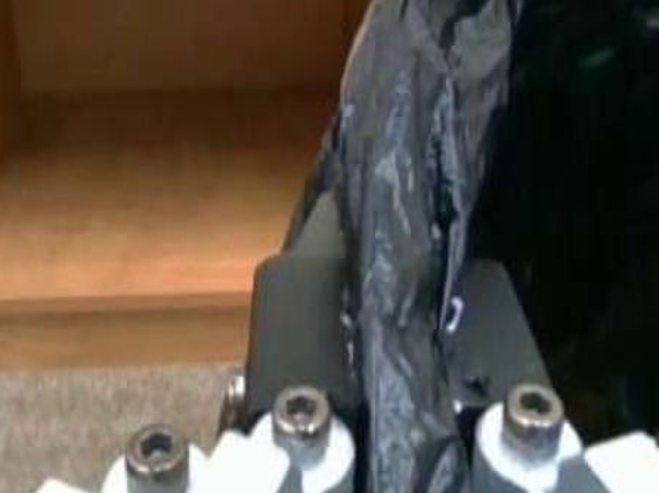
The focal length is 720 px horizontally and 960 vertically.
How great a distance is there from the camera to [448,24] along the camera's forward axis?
121 millimetres

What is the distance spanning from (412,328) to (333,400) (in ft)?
0.04

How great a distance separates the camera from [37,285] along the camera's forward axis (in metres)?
0.59

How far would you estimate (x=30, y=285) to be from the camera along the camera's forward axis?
1.936ft

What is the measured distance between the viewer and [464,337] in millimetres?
109

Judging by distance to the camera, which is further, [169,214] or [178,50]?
[178,50]

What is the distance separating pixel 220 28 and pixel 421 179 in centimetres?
72.9

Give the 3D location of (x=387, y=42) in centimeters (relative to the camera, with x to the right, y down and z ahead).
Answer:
(0.9, -2.6, 12.0)

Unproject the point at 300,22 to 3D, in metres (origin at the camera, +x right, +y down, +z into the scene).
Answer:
(-0.034, -0.190, 0.811)

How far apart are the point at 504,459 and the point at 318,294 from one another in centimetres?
3.7

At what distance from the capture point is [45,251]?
0.62m

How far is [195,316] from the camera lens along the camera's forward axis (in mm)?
611

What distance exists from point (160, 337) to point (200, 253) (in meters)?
0.07

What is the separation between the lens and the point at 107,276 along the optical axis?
0.60m

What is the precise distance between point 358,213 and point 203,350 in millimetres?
538

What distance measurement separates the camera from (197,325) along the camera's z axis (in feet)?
2.02

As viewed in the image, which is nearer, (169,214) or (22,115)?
(169,214)

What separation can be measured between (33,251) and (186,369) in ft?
0.51

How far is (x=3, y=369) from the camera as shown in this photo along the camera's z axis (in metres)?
0.61

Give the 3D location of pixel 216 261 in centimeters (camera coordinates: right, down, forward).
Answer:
(-9.9, 0.9, 62.1)
